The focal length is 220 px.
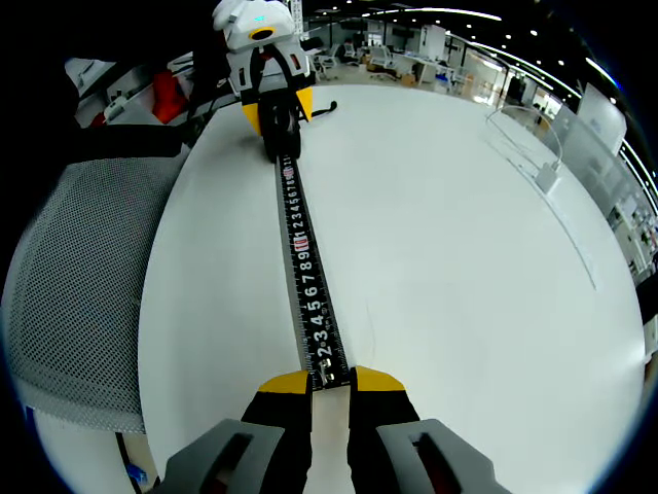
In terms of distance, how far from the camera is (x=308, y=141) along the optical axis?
266mm

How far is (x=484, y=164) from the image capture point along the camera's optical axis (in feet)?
0.822

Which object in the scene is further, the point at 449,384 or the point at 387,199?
the point at 387,199

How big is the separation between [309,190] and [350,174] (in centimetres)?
4.9

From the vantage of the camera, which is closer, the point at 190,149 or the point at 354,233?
the point at 354,233

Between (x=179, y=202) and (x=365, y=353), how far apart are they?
266 millimetres

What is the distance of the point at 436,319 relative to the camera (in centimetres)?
14.2

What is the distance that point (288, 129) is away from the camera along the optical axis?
22.0cm

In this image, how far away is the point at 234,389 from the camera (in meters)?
0.119

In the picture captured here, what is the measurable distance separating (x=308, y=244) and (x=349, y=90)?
1.571 ft

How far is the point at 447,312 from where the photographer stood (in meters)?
0.144

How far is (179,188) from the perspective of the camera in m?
0.235

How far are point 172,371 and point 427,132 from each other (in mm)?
441

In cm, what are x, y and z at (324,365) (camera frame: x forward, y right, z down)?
(11.7, -0.4, 6.1)

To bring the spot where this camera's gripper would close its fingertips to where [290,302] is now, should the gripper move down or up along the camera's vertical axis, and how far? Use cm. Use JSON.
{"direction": "up", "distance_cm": 3.3}

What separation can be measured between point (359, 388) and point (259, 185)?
0.215 meters

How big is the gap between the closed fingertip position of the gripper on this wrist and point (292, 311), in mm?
46

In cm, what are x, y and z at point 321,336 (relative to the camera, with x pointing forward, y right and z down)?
(13.0, -0.6, 4.6)

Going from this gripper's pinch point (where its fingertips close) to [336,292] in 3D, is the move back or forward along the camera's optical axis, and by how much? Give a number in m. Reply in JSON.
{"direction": "forward", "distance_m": 0.029}

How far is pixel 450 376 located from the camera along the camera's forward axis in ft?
0.393

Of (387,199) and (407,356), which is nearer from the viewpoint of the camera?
(407,356)

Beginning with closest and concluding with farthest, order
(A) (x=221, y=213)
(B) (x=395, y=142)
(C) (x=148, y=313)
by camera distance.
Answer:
1. (C) (x=148, y=313)
2. (A) (x=221, y=213)
3. (B) (x=395, y=142)

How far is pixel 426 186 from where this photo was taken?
0.698 feet

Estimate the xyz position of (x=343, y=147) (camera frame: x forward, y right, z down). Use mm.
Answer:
(254, 16, -147)

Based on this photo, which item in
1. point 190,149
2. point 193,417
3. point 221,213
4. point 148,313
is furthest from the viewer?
point 190,149

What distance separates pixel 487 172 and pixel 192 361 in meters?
0.406

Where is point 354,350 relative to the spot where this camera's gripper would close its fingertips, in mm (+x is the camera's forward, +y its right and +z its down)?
(8, 11, -4)
